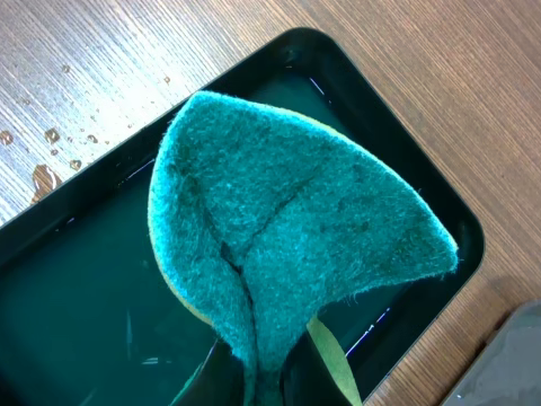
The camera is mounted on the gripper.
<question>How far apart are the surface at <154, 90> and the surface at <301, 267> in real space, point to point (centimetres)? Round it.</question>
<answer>20 centimetres</answer>
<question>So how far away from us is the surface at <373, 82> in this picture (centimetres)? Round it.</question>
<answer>28 centimetres</answer>
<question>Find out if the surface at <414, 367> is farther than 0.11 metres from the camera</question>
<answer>Yep</answer>
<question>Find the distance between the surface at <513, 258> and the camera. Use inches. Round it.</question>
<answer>11 inches</answer>
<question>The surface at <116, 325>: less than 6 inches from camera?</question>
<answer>Nope</answer>
